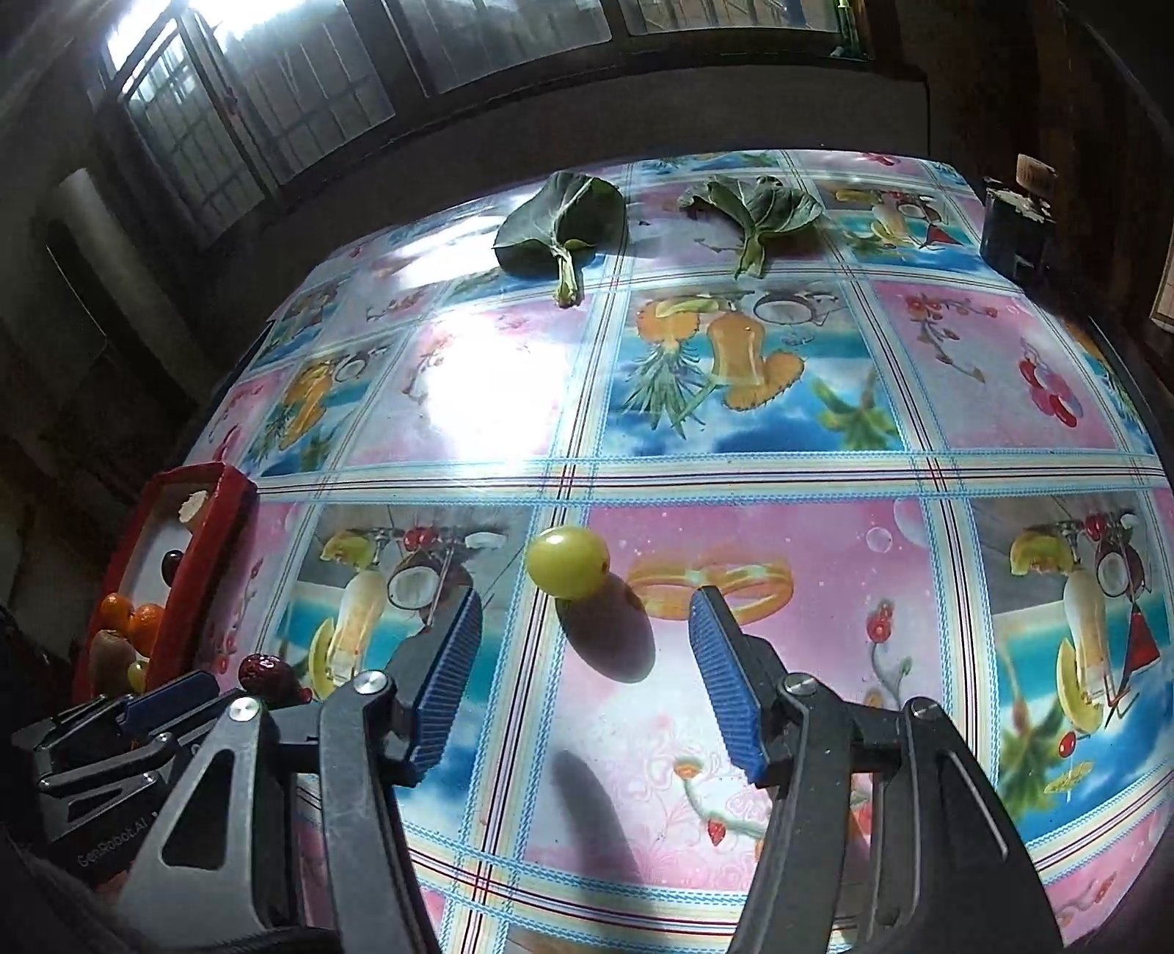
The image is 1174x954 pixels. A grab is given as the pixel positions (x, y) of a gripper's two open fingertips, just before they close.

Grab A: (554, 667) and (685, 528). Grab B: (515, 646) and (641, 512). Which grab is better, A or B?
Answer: B

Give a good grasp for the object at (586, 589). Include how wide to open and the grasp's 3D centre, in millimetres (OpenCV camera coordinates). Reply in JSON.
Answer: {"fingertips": [[572, 636], [577, 519]], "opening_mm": 41, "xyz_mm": [-2, 29, 144]}

